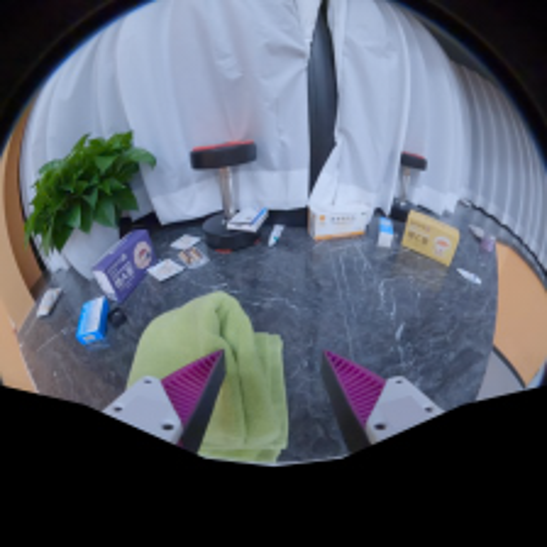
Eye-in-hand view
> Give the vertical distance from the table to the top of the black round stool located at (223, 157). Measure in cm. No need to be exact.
25 centimetres
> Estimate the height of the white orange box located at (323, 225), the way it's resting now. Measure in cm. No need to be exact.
7 centimetres
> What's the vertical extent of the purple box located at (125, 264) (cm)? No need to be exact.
9 centimetres
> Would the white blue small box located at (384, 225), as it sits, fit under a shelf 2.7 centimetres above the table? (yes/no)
no
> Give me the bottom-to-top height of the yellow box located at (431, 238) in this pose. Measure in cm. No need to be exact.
9 centimetres
